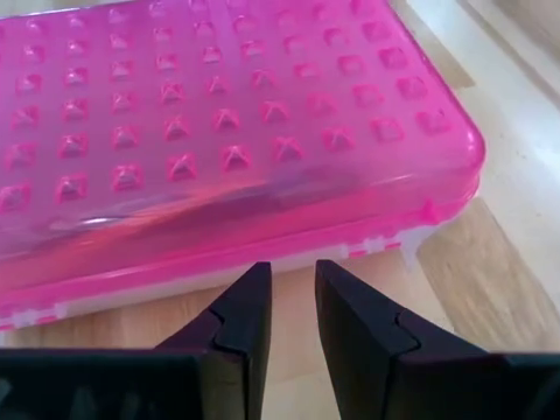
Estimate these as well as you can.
Given the spot at (532, 111) and the spot at (341, 44), return the one farther from the camera. the spot at (532, 111)
If you measured straight from the spot at (351, 92) to the spot at (341, 44) with a ruler, what would you get (centimeters)? about 2.8cm
How much is the distance from the spot at (539, 32) to the spot at (401, 336) (centimeters)? about 30.4cm
Give the depth of the spot at (328, 163) relative to the camera. Give it in centimeters. about 12.1cm
